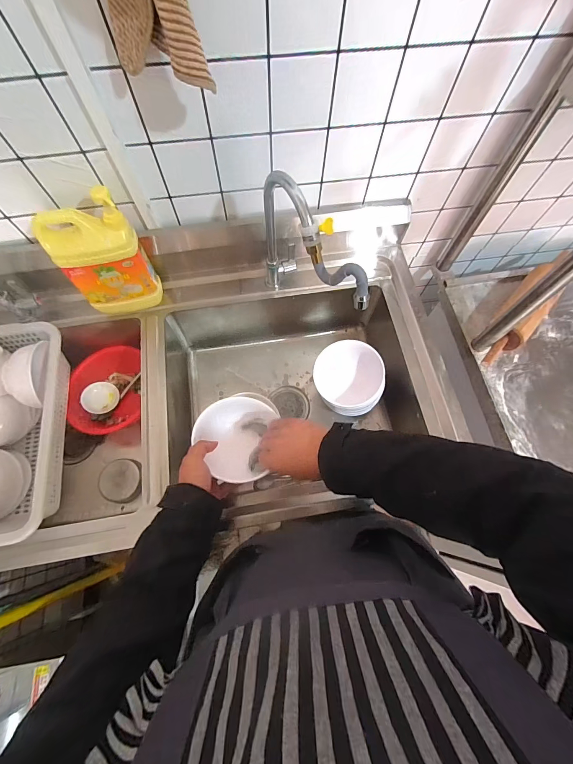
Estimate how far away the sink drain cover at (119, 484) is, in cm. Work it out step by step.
Endpoints: (122, 457), (122, 505)
True size ~ 11.2 cm
Size in the image = 505 - 457 = 48 px
Focal length ~ 320 px
Distance from the camera = focal length * true size / size in the image = 320 * 11.2 / 48 = 74.7 cm
